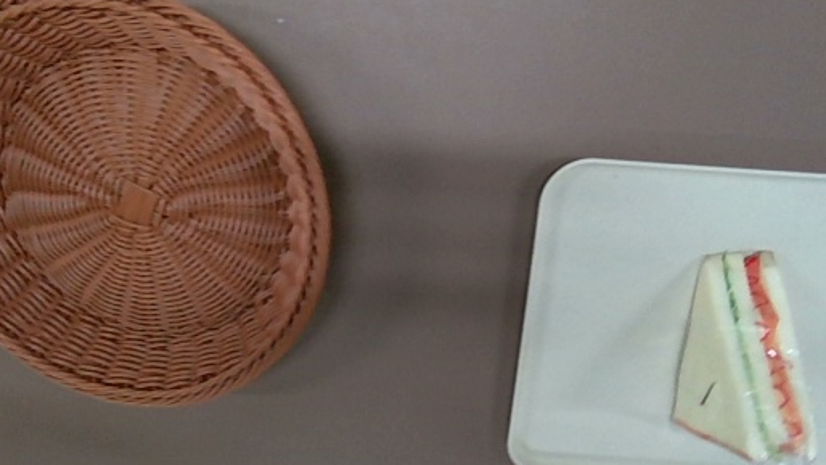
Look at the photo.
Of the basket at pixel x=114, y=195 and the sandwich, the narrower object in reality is the sandwich.
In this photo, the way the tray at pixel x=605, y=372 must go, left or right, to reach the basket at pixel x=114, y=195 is left.
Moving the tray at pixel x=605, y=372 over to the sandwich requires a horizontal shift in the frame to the right.
